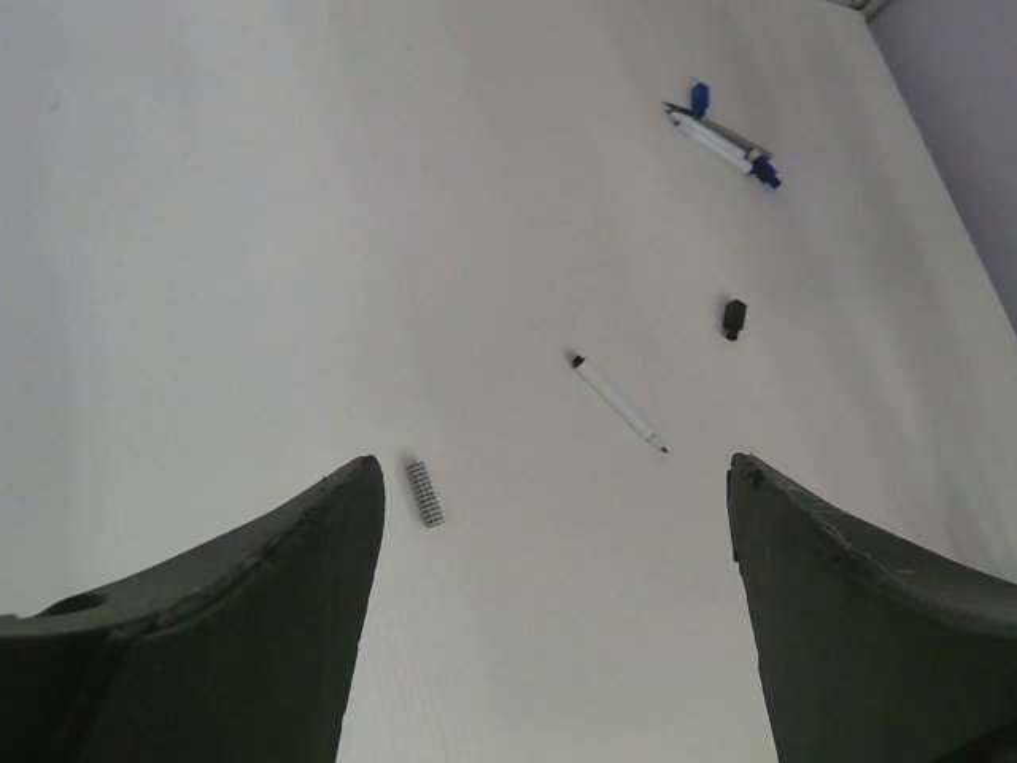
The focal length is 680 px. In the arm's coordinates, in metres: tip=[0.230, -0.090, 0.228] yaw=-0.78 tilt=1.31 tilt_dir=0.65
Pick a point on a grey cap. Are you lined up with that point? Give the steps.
Grey cap: at (426, 493)
Where the gripper would land, going straight down: (342, 579)
Error right in the image ≈ 0.038 m
Error up in the image ≈ 0.046 m
Image right, in the arm's axes = (cos(yaw), sin(yaw)) = (cos(-0.78), sin(-0.78)) = (0.711, -0.703)
Image up, in the arm's axes = (-sin(yaw), cos(yaw)) = (0.703, 0.711)
Move = error right × image right + error up × image up = 0.038 × (0.711, -0.703) + 0.046 × (0.703, 0.711) = (0.059, 0.006) m
Target = tip + move = (0.230, -0.090) + (0.059, 0.006) = (0.289, -0.084) m
Length of the move = √(0.059² + 0.006²) = 0.059 m
Lined up (within 0.02 m)? 0.059 ≥ 0.02, so no
